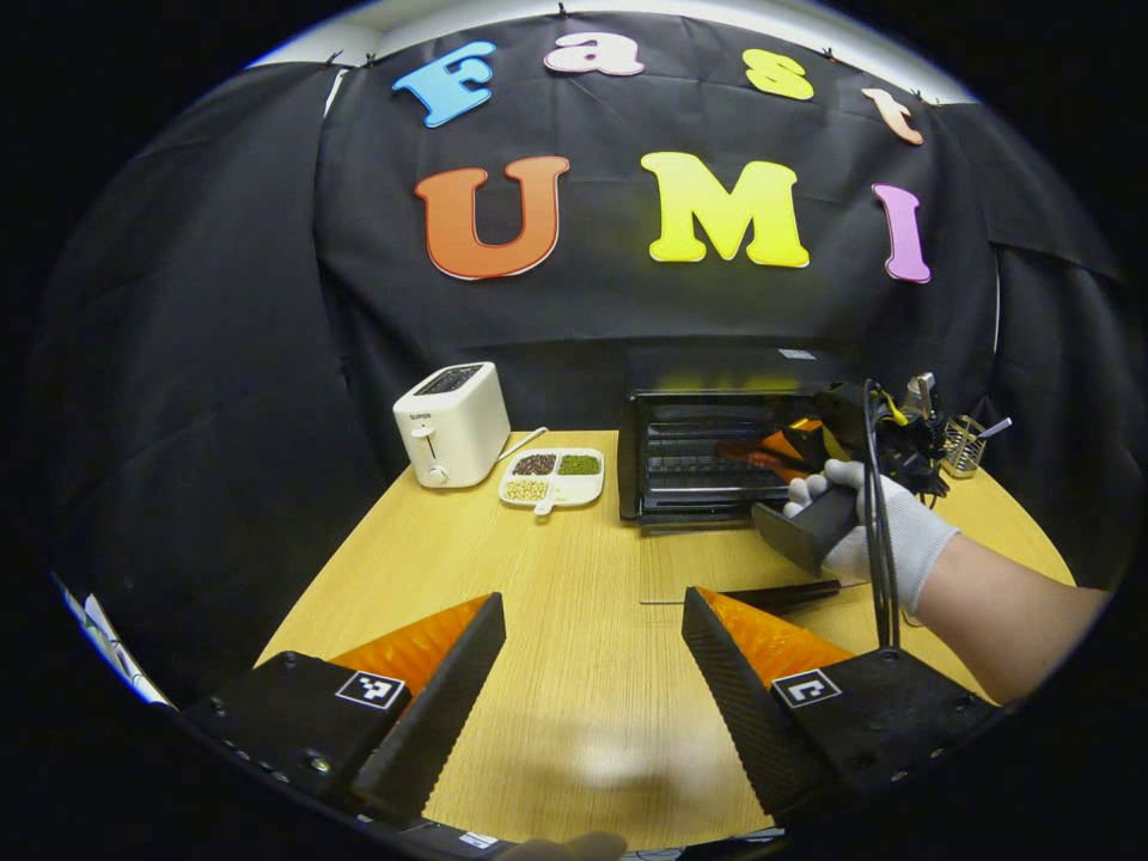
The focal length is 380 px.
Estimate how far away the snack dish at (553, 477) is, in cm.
57.4
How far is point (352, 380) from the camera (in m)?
0.707
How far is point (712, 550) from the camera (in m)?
0.423
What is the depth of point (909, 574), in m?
0.159
